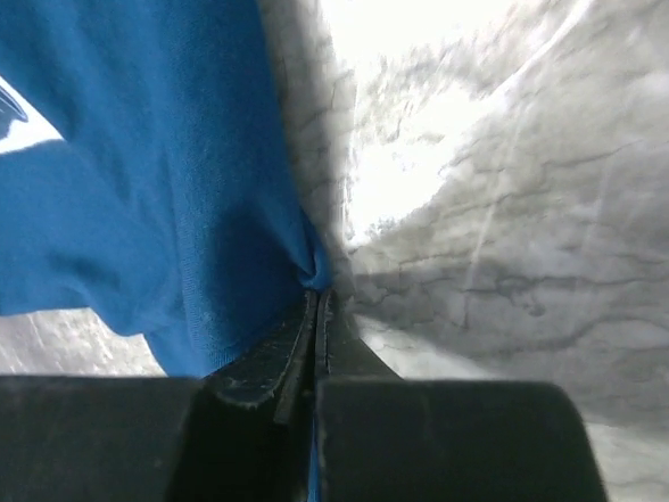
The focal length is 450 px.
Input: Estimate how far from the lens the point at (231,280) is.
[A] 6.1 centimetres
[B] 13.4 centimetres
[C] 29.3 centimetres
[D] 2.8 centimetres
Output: [B]
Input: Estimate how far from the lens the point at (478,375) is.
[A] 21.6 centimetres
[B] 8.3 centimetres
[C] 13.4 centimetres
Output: [C]
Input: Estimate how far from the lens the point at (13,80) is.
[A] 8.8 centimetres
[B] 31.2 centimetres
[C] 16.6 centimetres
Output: [C]
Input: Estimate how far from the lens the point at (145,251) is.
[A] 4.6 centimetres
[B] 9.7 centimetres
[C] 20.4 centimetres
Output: [C]
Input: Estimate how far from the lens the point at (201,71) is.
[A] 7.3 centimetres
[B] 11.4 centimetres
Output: [B]
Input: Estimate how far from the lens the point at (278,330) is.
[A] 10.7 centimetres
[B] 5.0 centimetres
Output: [A]
